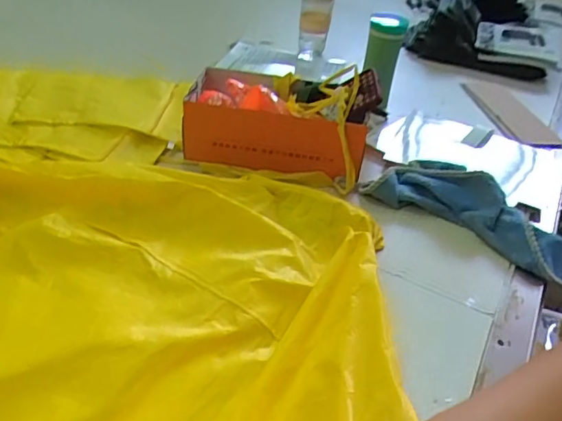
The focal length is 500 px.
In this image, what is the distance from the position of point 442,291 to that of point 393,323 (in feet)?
0.411

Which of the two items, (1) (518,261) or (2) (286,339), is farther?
(1) (518,261)

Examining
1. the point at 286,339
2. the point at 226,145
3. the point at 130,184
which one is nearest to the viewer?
the point at 286,339

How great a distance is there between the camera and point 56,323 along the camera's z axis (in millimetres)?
541

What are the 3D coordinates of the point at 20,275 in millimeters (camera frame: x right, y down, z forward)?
(-305, 77, 592)

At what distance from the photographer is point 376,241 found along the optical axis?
75.5cm

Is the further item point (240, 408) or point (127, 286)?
point (127, 286)

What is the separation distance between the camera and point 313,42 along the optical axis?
128.8 centimetres

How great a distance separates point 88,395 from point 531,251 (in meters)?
0.640

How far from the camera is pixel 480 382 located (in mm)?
586

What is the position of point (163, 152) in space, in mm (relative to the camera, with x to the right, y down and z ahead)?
(-202, -100, 873)

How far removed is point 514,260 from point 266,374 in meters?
0.443

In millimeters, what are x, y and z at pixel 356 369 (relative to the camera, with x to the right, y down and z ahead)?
(81, 170, 536)

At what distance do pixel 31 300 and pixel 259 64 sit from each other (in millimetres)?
1008

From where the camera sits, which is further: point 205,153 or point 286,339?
point 205,153

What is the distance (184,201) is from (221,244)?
78 mm

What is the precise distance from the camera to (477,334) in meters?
0.640

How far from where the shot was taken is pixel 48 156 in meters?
0.792

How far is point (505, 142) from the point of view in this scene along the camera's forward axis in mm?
1148

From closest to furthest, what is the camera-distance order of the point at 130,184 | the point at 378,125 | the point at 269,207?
1. the point at 130,184
2. the point at 269,207
3. the point at 378,125

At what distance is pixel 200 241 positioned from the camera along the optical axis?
689 millimetres

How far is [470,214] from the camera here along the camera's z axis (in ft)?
2.708

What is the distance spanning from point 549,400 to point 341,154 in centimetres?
57.7
